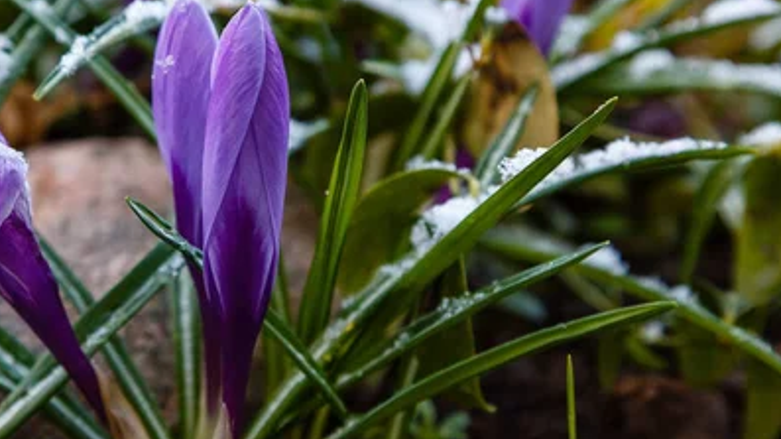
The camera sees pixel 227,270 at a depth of 281 mm.
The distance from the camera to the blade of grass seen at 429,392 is 302 mm.
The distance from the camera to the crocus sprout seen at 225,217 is 273 mm.
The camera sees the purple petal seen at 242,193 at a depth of 270 mm.
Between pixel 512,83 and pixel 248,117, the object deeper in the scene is pixel 512,83.
